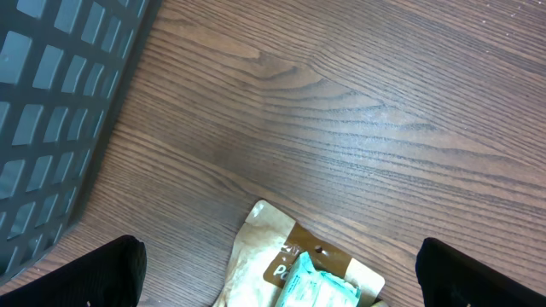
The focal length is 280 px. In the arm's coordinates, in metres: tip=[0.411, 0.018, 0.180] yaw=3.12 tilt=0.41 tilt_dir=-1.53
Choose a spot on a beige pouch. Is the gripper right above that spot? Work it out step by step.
Beige pouch: pixel (271, 239)
Where the gripper would land: (278, 179)
Gap right in the image ≈ -0.006 m
Gap up in the image ≈ -0.056 m
Image right, in the arm's axes = (cos(yaw), sin(yaw)) = (cos(3.12), sin(3.12)) = (-1.000, 0.022)
Image up, in the arm's axes = (-sin(yaw), cos(yaw)) = (-0.022, -1.000)
Move = gap right · image right + gap up · image up = -0.006 · (-1.000, 0.022) + (-0.056) · (-0.022, -1.000) = (0.007, 0.056) m
Goal = tip + move = (0.411, 0.018) + (0.007, 0.056) = (0.418, 0.074) m
Length of the move = √(0.007² + 0.056²) = 0.056 m
Lined up (within 0.02 m)? 0.056 ≥ 0.02, so no
